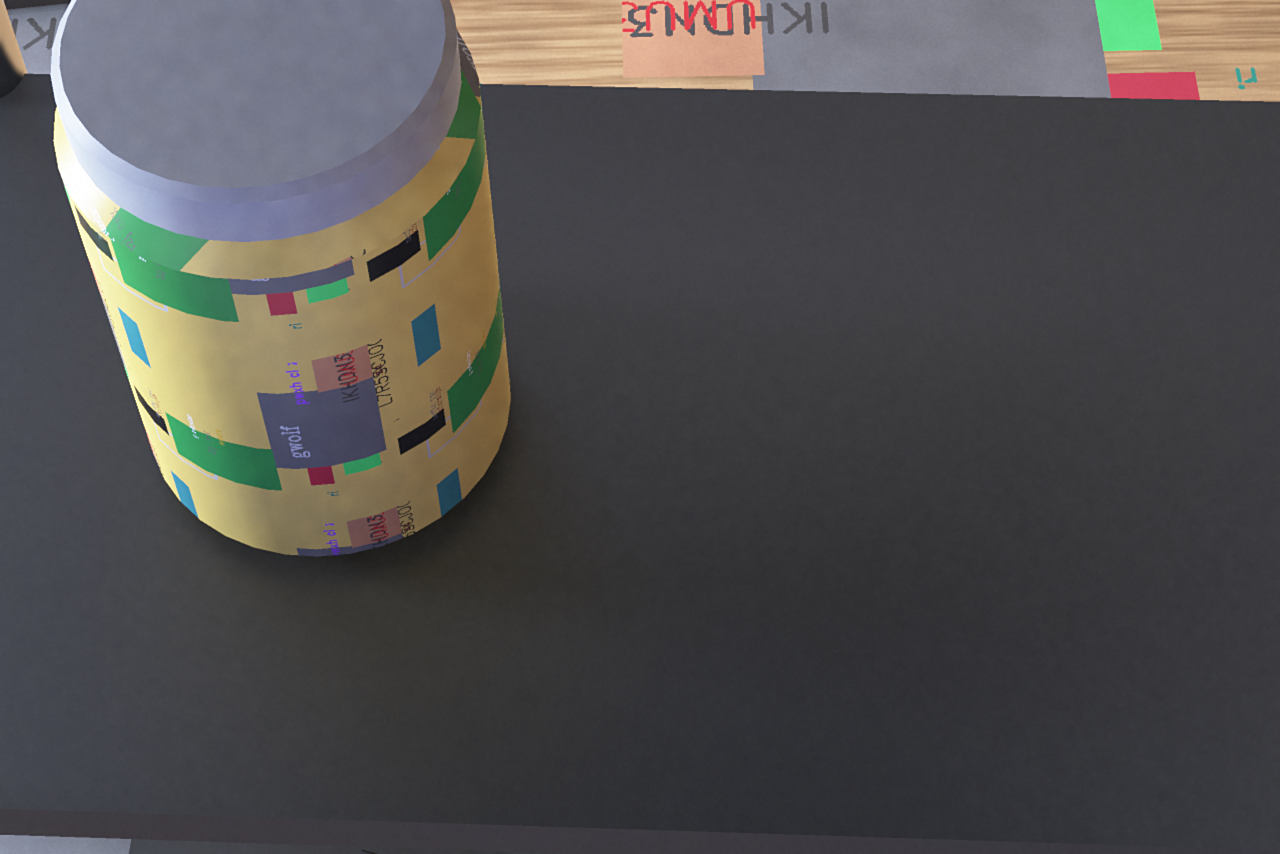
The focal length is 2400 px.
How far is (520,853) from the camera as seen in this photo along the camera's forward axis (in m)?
0.785

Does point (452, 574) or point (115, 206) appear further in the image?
point (452, 574)

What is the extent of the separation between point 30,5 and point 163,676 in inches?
22.50

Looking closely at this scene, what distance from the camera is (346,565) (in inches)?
20.85

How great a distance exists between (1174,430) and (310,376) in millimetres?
203

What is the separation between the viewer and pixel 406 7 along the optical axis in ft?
1.479

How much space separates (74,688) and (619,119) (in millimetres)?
197

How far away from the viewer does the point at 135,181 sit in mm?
430

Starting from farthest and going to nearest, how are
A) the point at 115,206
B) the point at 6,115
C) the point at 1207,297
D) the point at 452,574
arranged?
the point at 6,115
the point at 1207,297
the point at 452,574
the point at 115,206

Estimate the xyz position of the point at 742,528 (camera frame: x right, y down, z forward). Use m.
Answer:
(0.023, 0.023, 0.534)

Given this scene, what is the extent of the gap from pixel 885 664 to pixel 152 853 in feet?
1.173

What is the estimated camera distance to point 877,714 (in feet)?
1.665

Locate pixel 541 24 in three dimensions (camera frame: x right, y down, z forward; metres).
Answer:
(-0.041, -0.169, 1.008)

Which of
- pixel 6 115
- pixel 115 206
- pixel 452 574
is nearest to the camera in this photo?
pixel 115 206

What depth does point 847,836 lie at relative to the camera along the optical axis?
492 mm

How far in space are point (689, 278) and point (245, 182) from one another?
0.547ft

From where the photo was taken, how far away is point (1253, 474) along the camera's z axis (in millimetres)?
540

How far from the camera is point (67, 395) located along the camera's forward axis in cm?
55.6

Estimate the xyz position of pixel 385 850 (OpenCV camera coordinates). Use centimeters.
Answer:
(-8.4, 13.9, 78.7)

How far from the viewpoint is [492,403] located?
1.715ft

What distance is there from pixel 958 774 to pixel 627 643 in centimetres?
7.6

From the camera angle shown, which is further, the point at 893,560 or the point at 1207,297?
the point at 1207,297
